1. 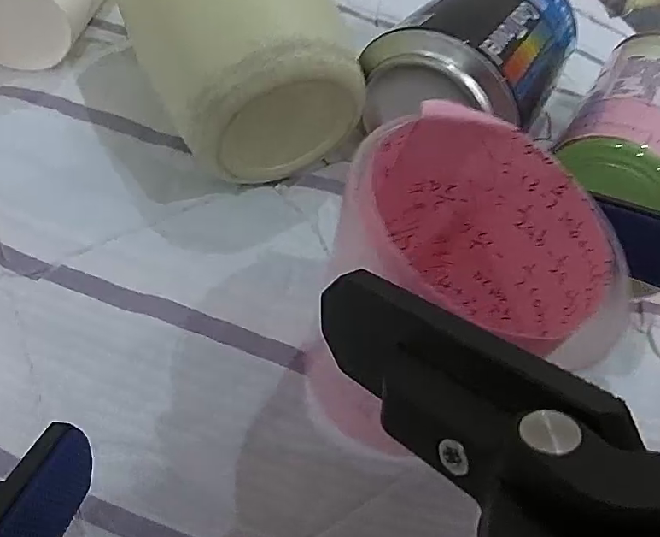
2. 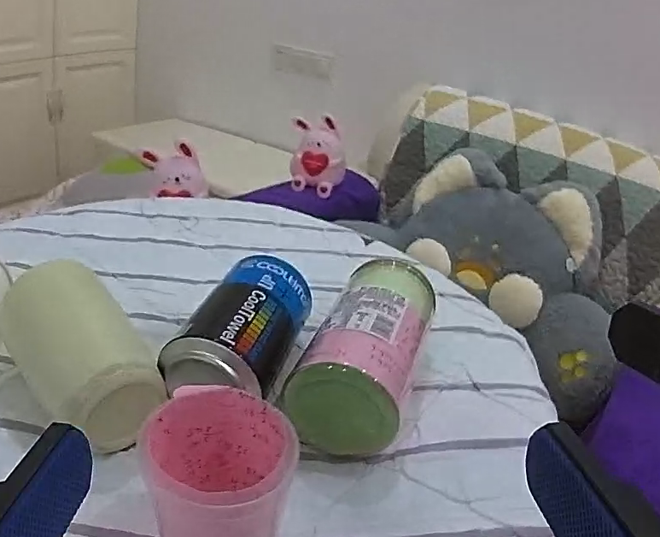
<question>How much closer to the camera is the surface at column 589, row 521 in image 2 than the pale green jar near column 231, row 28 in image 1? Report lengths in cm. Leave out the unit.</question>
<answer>6.3</answer>
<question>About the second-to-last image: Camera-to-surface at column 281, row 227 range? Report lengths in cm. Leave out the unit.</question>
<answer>17.1</answer>
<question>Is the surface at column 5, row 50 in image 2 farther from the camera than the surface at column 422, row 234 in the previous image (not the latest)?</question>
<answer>yes</answer>
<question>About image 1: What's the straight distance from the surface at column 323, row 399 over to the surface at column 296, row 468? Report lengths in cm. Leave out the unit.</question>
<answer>2.0</answer>
